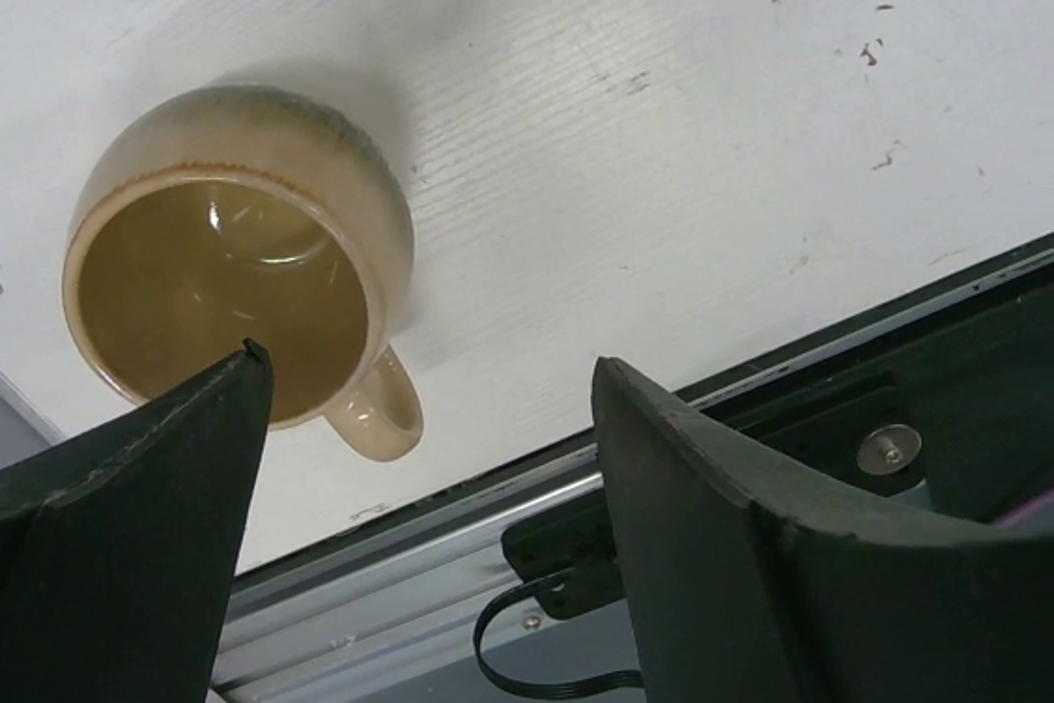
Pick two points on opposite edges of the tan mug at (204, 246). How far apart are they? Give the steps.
Real span ≈ 8.9 cm
Endpoints: (74, 215), (403, 294)
Span in pixels = sqrt((403 - 74)^2 + (294 - 215)^2) = 338 px
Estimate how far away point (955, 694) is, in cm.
4.6
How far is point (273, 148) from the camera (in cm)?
19.1
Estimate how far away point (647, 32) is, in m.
0.25
